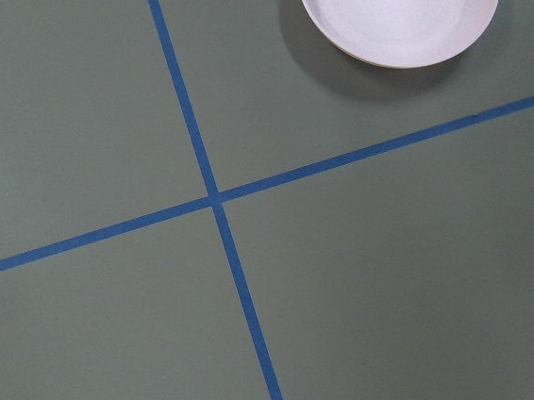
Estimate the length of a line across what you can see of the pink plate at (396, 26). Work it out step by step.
Physical size: about 16.2 cm
Opposite edges: (317, 26), (486, 26)
Size in pixels = 486 - 317 = 169 px
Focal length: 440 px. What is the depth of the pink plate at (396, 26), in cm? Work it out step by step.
Distance from the camera = focal length * physical size / size in pixels = 440 * 16.2 / 169 = 42.2 cm
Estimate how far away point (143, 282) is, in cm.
40.4
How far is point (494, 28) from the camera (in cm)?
44.5
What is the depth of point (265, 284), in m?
0.406
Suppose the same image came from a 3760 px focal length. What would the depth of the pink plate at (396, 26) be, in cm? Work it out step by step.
Distance from the camera = focal length * physical size / size in pixels = 3760 * 16.2 / 169 = 360.4 cm
